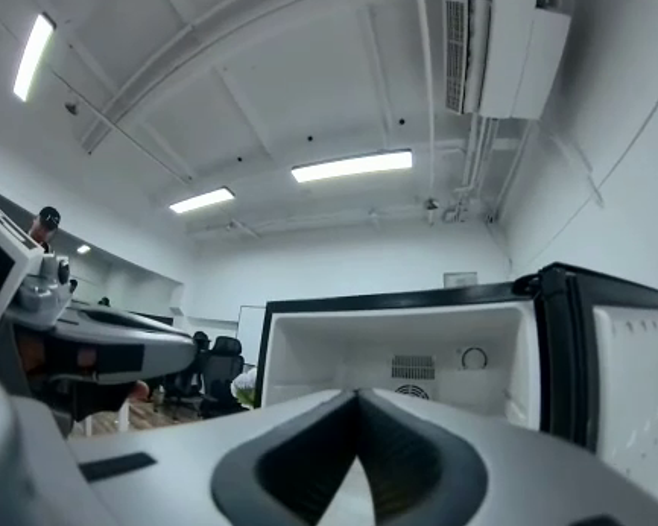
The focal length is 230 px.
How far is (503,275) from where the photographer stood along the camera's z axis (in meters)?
2.513

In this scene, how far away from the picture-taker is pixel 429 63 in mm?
1226

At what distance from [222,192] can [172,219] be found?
2330mm

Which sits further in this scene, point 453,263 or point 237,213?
point 237,213

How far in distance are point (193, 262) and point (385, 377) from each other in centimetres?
515.6

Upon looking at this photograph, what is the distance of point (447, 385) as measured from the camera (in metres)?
0.359

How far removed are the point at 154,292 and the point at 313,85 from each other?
4.679 m

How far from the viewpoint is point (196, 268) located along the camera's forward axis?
4.593 m

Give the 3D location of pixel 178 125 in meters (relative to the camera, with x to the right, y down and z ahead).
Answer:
(-1.912, -1.707, 2.438)

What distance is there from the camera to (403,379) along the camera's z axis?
0.411m

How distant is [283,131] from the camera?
2.494 m

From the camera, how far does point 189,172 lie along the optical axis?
10.461 feet

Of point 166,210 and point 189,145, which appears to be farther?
point 166,210

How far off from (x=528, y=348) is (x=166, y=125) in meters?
3.698

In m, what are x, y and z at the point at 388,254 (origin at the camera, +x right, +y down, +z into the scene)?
(0.852, -0.124, 3.235)

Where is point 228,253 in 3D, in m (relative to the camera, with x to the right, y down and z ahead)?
(-1.956, -0.199, 4.377)

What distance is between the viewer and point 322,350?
0.458 meters

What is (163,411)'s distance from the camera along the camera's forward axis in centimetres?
254.0

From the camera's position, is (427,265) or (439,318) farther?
(427,265)

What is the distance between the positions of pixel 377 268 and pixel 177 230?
398.4cm

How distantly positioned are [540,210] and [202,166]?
4.264m

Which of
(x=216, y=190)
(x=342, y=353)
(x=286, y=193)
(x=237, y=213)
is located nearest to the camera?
(x=342, y=353)

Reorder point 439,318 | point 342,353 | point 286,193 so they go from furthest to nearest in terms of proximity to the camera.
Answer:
point 286,193
point 342,353
point 439,318
